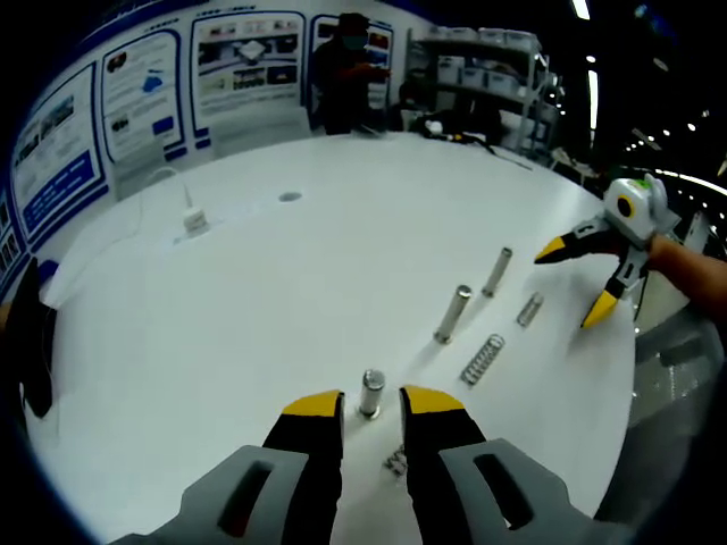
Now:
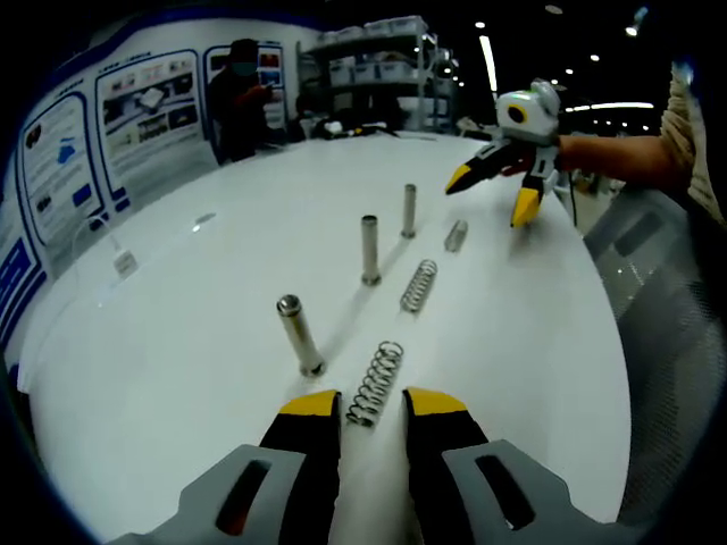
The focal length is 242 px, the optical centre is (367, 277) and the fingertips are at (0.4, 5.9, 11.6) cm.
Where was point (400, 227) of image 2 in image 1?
[483, 283]
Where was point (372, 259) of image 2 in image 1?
[452, 319]
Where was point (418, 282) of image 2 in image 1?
[483, 357]
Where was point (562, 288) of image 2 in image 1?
[600, 393]
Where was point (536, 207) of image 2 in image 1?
[609, 312]
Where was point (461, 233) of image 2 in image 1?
[535, 306]
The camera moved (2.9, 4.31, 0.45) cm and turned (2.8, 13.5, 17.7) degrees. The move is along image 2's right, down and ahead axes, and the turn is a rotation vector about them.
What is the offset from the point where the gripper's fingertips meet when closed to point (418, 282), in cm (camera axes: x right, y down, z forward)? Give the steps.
Match in image 1: (483, 357)
Lens distortion: too large to triangulate
Depth by eye ≈ 18.7 cm
Right of the camera = (x − centre x) × depth ÷ focal length = (418 − 367) × 18.7 ÷ 242 = 3.9 cm
Down from the camera = (y − centre y) × depth ÷ focal length = (282 − 277) × 18.7 ÷ 242 = 0.4 cm
From the fingertips = (right, down, depth) − fingertips = (3.9, 0.4, 18.7) − (0.4, 5.9, 11.6) = (3.5, -5.5, 7.1) cm
Between the fingers? no
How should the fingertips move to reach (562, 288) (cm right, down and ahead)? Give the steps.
Match in image 1: (600, 393)
Lens distortion: too large to triangulate
Depth by eye ≈ 18.2 cm
Right of the camera ≈ 19.5 cm
Down from the camera ≈ 1.1 cm
From the fingertips = (right, down, depth) − fingertips = (19.5, 1.1, 18.2) − (0.4, 5.9, 11.6) = (19.1, -4.8, 6.6) cm
Between the fingers? no
